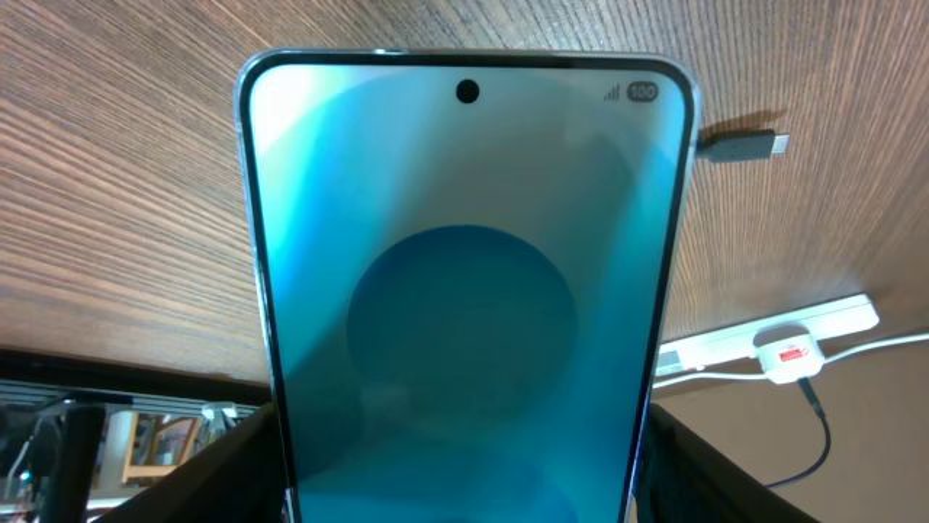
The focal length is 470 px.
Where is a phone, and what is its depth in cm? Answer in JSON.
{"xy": [466, 176], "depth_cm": 7.0}
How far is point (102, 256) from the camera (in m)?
0.216
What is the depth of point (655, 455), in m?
0.088
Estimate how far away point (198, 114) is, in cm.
15.1
